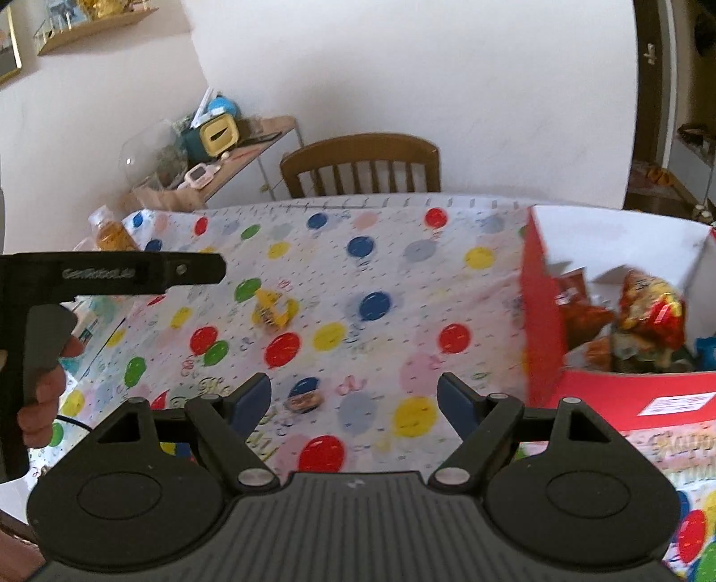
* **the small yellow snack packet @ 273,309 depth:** 41.8 cm
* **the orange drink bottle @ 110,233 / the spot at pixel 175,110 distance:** 77.1 cm
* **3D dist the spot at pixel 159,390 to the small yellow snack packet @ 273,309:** 19.1 cm
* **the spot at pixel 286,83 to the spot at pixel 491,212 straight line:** 98.3 cm
